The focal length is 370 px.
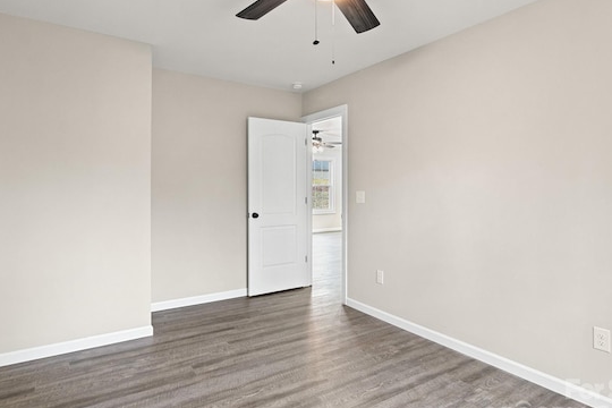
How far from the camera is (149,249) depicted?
10.6ft

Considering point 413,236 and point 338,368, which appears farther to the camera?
point 413,236

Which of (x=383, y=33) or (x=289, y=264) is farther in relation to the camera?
(x=289, y=264)

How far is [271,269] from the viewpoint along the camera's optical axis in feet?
14.7

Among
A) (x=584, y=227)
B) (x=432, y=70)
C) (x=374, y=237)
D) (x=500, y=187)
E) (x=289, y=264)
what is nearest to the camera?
(x=584, y=227)

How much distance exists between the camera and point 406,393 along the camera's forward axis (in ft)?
7.34

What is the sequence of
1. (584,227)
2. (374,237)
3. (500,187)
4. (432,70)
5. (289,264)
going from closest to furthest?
(584,227)
(500,187)
(432,70)
(374,237)
(289,264)

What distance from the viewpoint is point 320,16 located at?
261 centimetres

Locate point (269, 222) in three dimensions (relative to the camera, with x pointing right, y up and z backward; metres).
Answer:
(-0.44, -0.23, -4.44)

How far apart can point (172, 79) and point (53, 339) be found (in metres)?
2.59

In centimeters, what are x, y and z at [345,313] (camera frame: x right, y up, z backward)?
(40, -112, -374)

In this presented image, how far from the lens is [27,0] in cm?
249

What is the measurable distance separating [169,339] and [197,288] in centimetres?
98

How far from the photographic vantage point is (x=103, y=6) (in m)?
2.54

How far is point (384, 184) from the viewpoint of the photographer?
3514 millimetres

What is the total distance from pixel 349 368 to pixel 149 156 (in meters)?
2.36

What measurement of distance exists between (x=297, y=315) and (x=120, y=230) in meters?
1.80

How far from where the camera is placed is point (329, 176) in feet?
34.6

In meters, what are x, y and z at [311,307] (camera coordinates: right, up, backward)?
(0.06, -1.11, -3.92)

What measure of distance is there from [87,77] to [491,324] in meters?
3.60

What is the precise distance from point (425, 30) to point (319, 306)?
9.26 feet

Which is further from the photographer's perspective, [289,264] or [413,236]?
[289,264]

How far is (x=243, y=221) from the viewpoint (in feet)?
14.2
